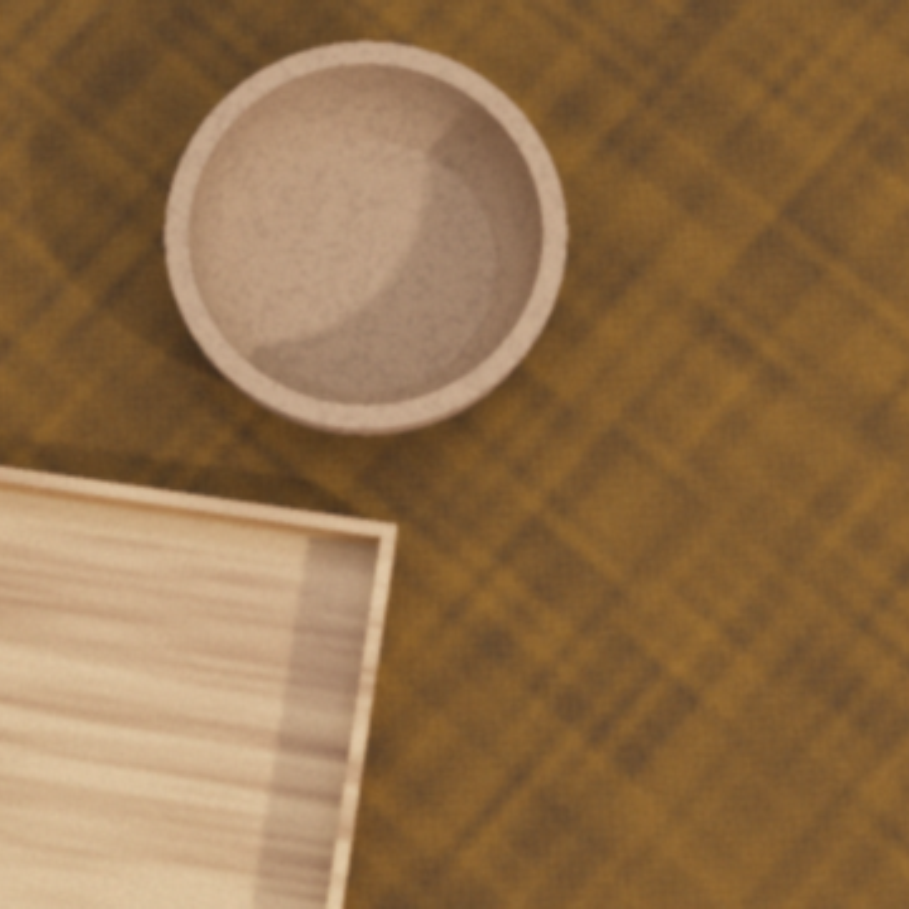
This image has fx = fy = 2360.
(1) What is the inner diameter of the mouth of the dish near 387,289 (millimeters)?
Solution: Roughly 59 millimeters.
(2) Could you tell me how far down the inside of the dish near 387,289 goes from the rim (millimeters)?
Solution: Roughly 20 millimeters.
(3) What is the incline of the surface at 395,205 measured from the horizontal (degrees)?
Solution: Roughly 0°.
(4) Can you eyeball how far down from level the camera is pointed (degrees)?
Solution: Roughly 79°.
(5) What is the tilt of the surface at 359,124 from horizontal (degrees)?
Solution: Roughly 54°.
